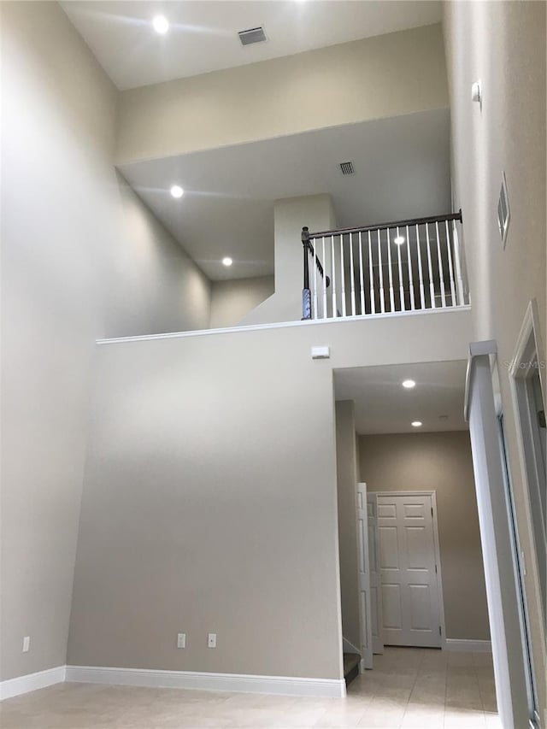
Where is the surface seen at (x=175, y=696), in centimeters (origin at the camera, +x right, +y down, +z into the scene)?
(-81, 276, 471)

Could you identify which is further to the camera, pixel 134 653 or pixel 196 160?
pixel 196 160

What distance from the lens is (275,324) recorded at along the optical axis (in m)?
5.85

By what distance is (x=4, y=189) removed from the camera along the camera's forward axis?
502cm

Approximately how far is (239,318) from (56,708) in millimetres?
6915

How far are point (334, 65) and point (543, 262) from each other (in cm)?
589

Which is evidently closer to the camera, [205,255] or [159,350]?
[159,350]

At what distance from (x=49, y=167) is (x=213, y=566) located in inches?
166

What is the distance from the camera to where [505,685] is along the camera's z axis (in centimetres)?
292

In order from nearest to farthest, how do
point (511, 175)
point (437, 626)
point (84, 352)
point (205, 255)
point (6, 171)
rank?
1. point (511, 175)
2. point (6, 171)
3. point (84, 352)
4. point (437, 626)
5. point (205, 255)

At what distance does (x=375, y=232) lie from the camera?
8.09 m

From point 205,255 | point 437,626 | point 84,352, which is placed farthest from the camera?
point 205,255

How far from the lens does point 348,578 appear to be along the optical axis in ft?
20.9

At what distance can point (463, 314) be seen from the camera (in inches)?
213

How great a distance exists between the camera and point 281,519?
5262mm

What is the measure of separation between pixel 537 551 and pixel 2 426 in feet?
13.7

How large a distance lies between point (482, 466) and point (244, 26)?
5.66 metres

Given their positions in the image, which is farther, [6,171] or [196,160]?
[196,160]

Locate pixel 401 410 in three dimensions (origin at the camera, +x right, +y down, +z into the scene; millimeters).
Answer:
(1626, 587, 7207)

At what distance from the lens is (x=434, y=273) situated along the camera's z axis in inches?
376

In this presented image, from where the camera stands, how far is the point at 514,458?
9.71 feet

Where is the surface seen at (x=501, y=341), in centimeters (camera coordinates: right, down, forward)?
(123, -12, 305)

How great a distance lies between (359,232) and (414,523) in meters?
4.40
